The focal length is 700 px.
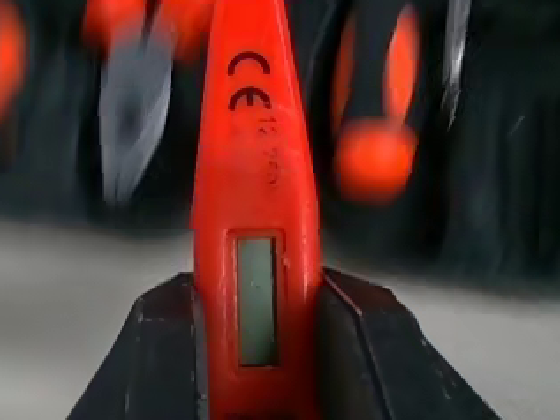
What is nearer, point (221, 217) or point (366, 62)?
point (221, 217)

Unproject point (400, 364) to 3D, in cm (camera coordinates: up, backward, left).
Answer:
(-1.6, -7.2, -1.2)

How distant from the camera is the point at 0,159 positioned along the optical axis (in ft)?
0.628

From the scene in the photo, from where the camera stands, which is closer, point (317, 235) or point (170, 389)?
point (170, 389)

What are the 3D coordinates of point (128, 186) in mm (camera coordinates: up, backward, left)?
(7, -187, 41)

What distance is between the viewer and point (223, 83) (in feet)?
0.316

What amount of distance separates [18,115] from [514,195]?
137mm

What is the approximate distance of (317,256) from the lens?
0.094 meters

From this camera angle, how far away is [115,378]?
7.3 cm

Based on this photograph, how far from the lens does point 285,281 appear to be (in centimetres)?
9.1

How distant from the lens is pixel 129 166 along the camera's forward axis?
0.189m

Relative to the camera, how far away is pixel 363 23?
0.202 meters

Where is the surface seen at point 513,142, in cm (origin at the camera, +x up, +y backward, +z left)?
(1.8, -19.4, -6.1)

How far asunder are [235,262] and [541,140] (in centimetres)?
13.1

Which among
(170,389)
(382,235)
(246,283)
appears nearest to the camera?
(170,389)

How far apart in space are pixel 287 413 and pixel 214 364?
0.011m

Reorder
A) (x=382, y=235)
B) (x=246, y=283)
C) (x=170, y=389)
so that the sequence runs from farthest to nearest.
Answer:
(x=382, y=235) > (x=246, y=283) > (x=170, y=389)

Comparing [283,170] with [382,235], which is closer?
[283,170]

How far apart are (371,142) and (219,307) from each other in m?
0.107

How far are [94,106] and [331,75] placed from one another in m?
0.068

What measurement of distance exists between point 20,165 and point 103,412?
14.1 cm

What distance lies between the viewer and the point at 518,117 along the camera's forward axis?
198 millimetres

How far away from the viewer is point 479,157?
0.192m
